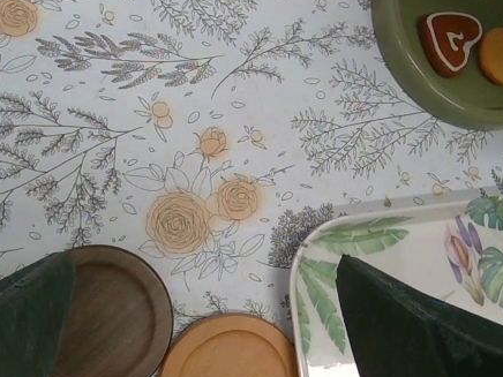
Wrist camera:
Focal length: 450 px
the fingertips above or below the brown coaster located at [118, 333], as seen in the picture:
Above.
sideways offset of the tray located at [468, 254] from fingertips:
7.1 inches right.
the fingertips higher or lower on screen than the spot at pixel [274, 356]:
Higher.
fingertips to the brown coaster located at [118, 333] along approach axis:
1.2 inches.
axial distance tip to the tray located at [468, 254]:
3.8 inches.
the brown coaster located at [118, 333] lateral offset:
2.0 inches left.
